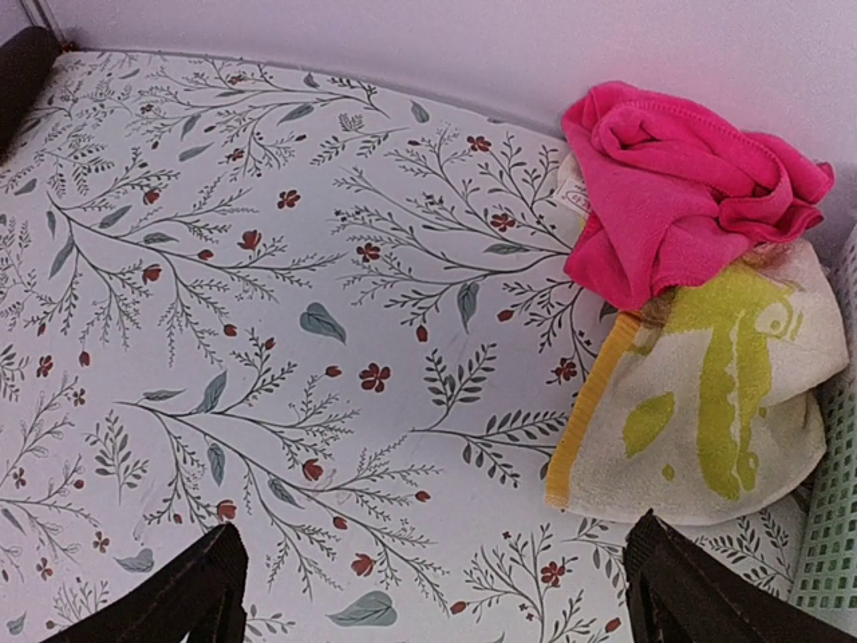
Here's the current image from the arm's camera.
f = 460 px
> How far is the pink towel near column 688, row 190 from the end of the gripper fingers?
10.1 inches
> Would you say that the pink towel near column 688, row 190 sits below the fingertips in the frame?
no
